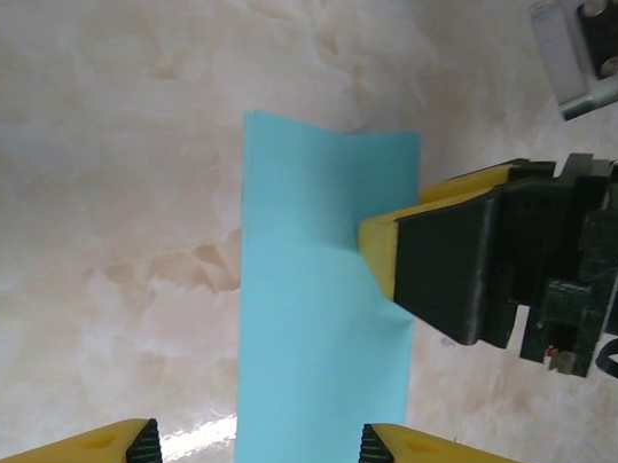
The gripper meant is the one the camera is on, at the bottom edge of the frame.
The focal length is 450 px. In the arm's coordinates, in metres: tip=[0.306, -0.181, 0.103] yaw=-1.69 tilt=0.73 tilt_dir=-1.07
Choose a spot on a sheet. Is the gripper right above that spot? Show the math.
Sheet: pixel (322, 345)
Spot straight below the gripper: (118, 359)
Error right in the picture ≈ 0.101 m
Error up in the picture ≈ -0.006 m, ignoring height (the point only appears above the landing spot because of the viewpoint)
Picture right, in the arm's axes = (cos(yaw), sin(yaw)) = (cos(-1.69), sin(-1.69)) = (-0.119, -0.993)
Picture up, in the arm's axes = (-sin(yaw), cos(yaw)) = (0.993, -0.119)
Move = error right * picture right + error up * picture up = 0.101 * (-0.119, -0.993) + (-0.006) * (0.993, -0.119) = (-0.018, -0.100) m
Target = tip + move = (0.306, -0.181) + (-0.018, -0.100) = (0.288, -0.281) m
Distance to move = sqrt((-0.018)^2 + (-0.100)^2) = 0.102 m
Lined up (within 0.02 m)? 0.102 >= 0.02, so no
